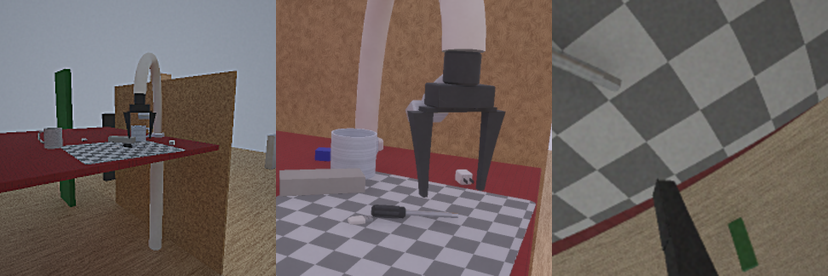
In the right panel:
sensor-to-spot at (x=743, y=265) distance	1617 millimetres.
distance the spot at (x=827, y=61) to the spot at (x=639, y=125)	130 millimetres.
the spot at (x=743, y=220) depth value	1823 millimetres.
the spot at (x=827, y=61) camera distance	186 millimetres.
